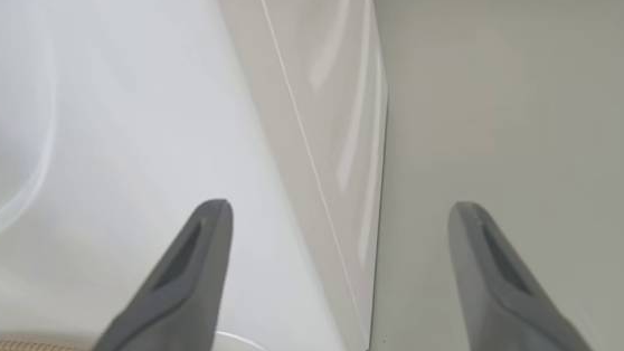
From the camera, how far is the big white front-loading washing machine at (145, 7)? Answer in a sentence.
The distance from the camera to the big white front-loading washing machine at (145, 7) is 20 cm.
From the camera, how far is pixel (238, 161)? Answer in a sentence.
The distance from the camera to pixel (238, 161) is 26 cm.
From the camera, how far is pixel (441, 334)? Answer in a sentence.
The distance from the camera to pixel (441, 334) is 47 cm.
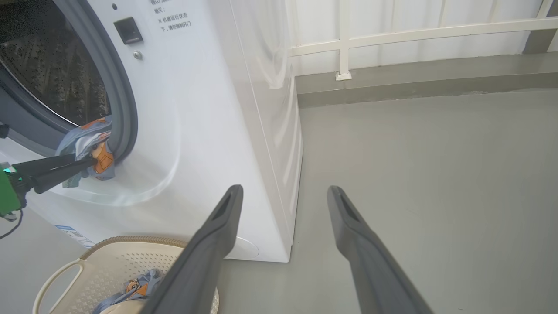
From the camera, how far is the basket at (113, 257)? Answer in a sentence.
The distance from the camera to the basket at (113, 257) is 43 cm.
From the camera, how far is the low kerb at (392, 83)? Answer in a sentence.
The distance from the camera to the low kerb at (392, 83) is 84 cm.
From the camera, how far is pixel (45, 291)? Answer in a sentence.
The distance from the camera to pixel (45, 291) is 33 cm.
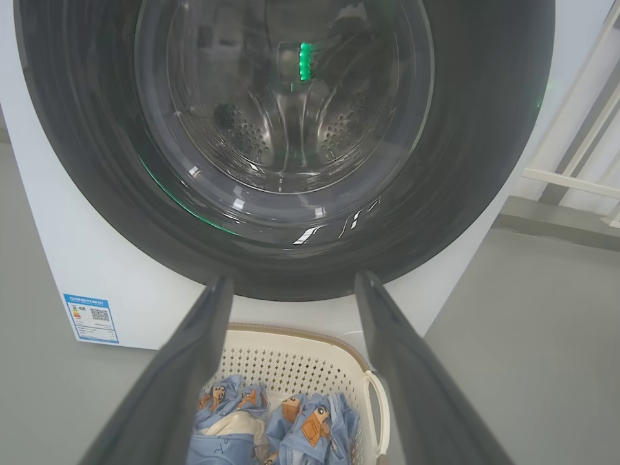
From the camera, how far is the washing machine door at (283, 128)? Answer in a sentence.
The distance from the camera to the washing machine door at (283, 128) is 38 cm.
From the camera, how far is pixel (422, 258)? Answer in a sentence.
The distance from the camera to pixel (422, 258) is 37 cm.
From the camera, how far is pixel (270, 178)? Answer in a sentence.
The distance from the camera to pixel (270, 178) is 41 cm.
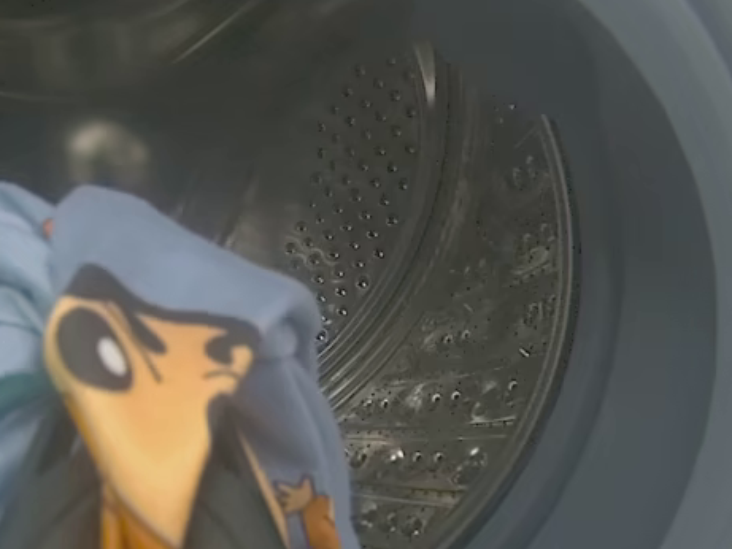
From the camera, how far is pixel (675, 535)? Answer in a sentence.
The distance from the camera to pixel (675, 535) is 24 cm.
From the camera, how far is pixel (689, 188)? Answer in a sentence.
The distance from the camera to pixel (689, 188) is 20 cm.
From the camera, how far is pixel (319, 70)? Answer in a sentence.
The distance from the camera to pixel (319, 70) is 46 cm.
